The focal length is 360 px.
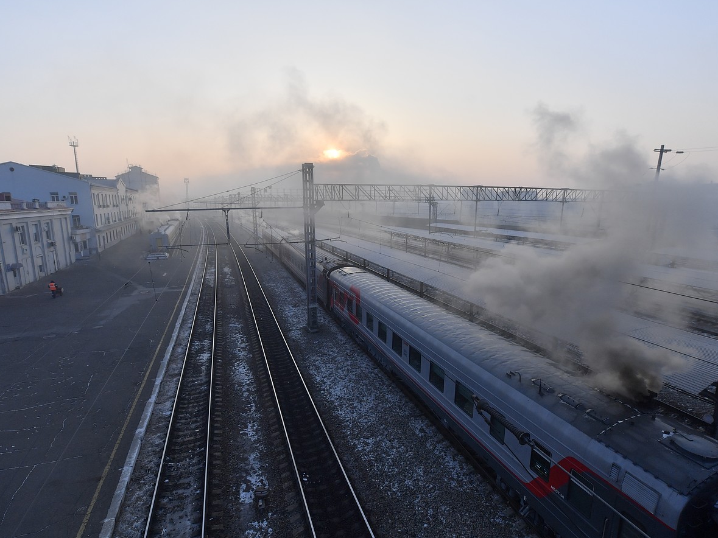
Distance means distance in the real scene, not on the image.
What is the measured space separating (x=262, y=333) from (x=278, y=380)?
490cm

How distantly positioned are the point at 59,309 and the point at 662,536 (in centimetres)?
2727

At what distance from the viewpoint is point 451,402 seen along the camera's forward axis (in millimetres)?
8686

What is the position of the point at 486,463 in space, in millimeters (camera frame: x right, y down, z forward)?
(3060, 4678, 8577)

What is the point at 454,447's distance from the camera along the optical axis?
919 cm

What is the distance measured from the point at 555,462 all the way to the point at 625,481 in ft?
3.73

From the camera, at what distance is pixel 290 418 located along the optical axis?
1068 cm

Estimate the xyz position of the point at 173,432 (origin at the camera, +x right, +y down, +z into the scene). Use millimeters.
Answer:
(-5204, 4589, 10053)

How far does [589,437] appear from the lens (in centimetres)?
550

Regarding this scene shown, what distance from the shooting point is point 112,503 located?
307 inches

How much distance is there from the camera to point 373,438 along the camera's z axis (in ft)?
32.1

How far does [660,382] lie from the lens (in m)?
6.77

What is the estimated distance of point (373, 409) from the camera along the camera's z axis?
1101 centimetres

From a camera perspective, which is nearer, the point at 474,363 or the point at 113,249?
the point at 474,363

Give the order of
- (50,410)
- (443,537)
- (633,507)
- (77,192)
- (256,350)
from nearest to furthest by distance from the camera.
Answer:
(633,507) < (443,537) < (50,410) < (256,350) < (77,192)

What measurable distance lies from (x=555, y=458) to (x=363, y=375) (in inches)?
307

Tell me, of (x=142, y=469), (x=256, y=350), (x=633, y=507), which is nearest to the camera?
(x=633, y=507)

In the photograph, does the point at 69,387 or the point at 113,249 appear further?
the point at 113,249

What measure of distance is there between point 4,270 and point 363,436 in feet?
95.4

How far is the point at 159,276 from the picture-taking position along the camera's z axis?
2975 cm

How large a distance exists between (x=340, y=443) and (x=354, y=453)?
0.54m

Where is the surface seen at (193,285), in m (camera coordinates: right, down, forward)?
(-12.46, 1.27, 27.01)

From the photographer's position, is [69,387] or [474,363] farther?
[69,387]
